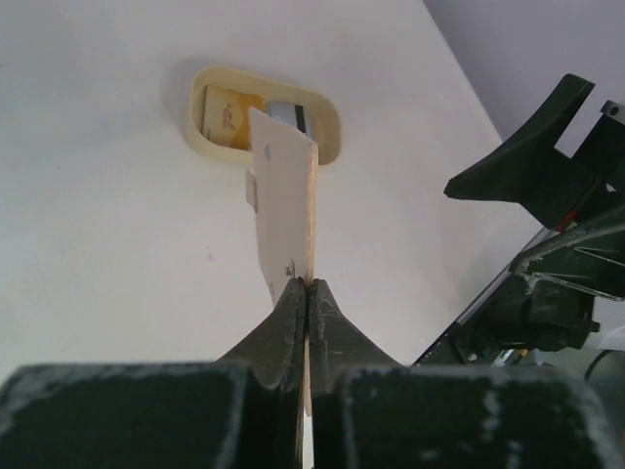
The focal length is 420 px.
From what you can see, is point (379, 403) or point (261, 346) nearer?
point (379, 403)

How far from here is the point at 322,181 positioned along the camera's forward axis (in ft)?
1.828

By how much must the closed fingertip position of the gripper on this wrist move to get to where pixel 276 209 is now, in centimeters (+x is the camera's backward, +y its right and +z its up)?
(-1.3, -1.2, 2.8)

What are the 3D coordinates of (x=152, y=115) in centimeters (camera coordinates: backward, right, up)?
(-46.9, -17.9, 13.3)

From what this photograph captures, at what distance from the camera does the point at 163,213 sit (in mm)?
452

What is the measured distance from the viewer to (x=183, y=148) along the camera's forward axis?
1.569 ft

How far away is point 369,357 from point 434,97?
69.7 centimetres

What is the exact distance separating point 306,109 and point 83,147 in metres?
0.271

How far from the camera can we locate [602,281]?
0.852ft

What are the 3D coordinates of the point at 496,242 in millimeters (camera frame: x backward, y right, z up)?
(-692, 305, -14)

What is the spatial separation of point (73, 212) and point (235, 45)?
0.291 metres

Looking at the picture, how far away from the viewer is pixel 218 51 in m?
0.526

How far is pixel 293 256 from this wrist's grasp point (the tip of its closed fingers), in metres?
0.012

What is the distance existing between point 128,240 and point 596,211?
1.355 ft

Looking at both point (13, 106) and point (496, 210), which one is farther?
point (496, 210)

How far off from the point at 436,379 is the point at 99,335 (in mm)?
431

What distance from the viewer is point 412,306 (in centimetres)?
58.1

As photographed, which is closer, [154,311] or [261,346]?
[261,346]

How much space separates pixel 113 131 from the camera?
44.6cm

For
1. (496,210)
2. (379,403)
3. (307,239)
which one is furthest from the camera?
(496,210)

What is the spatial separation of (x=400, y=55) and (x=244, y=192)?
378 mm

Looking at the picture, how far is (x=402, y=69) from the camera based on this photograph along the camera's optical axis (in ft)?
2.228

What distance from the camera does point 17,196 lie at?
1.284 ft

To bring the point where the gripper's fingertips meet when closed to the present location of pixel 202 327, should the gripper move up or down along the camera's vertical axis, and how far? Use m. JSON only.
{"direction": "down", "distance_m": 0.081}

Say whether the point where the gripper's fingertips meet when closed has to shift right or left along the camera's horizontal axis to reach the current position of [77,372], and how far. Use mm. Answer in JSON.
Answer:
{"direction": "left", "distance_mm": 18}

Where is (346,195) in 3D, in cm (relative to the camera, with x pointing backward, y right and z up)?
(-57.0, 4.6, 5.2)

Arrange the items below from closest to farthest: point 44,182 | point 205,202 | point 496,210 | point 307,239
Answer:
point 307,239 → point 44,182 → point 205,202 → point 496,210
